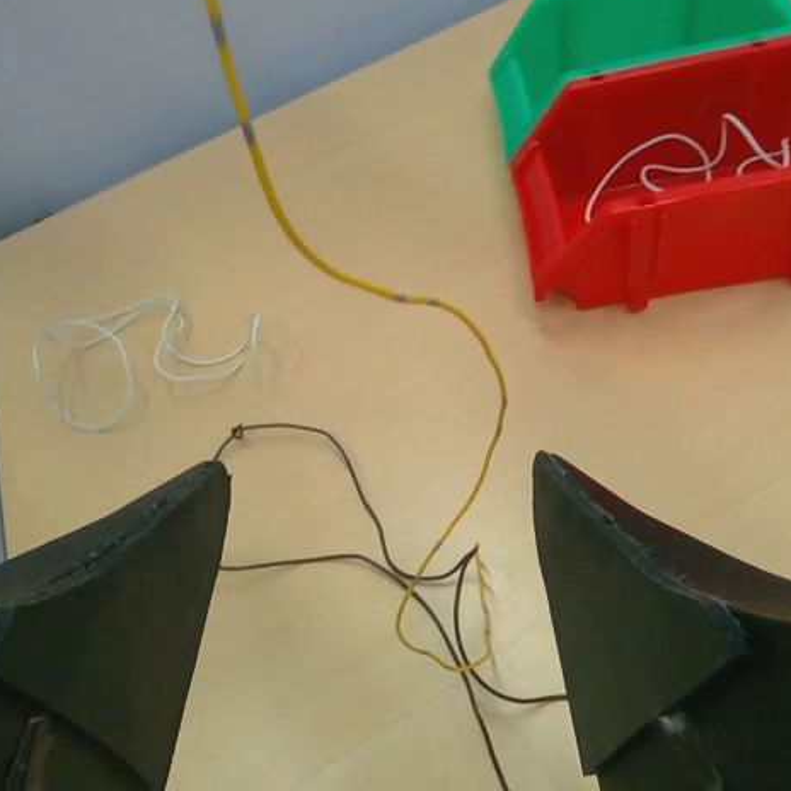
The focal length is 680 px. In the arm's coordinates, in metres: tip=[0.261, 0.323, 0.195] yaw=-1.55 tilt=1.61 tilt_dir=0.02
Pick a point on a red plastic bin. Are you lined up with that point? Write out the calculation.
Red plastic bin: at (761, 224)
Spot straight below the gripper: (468, 706)
Gap right in the image ~ 0.167 m
Gap up in the image ~ 0.197 m
Image right, in the arm's axes = (cos(yaw), sin(yaw)) = (cos(-1.55), sin(-1.55)) = (0.021, -1.000)
Image up, in the arm's axes = (-sin(yaw), cos(yaw)) = (1.000, 0.021)
Move = gap right * image right + gap up * image up = 0.167 * (0.021, -1.000) + 0.197 * (1.000, 0.021) = (0.201, -0.163) m
Goal = tip + move = (0.261, 0.323) + (0.201, -0.163) = (0.462, 0.160) m
Distance to move = sqrt(0.201**2 + (-0.163)**2) = 0.259 m
Lined up (within 0.02 m)? 0.259 >= 0.02, so no
